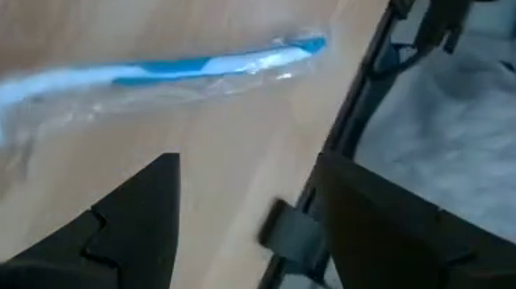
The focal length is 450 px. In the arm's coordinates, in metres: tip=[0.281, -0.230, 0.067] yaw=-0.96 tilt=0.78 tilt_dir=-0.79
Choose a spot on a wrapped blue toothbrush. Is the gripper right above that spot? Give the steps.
Wrapped blue toothbrush: pixel (92, 92)
Where the gripper would land: (97, 111)
Offset right in the image: about -0.002 m
Offset up in the image: about 0.008 m
Image right, in the arm's axes = (cos(yaw), sin(yaw)) = (cos(-0.96), sin(-0.96)) = (0.574, -0.819)
Image up, in the arm's axes = (-sin(yaw), cos(yaw)) = (0.819, 0.574)
Move = offset right * image right + offset up * image up = -0.002 * (0.574, -0.819) + 0.008 * (0.819, 0.574) = (0.005, 0.006) m
Target = tip + move = (0.281, -0.230) + (0.005, 0.006) = (0.286, -0.224) m
Distance to move = sqrt(0.005^2 + 0.006^2) = 0.008 m
Lined up (within 0.02 m)? 0.008 < 0.02, so yes
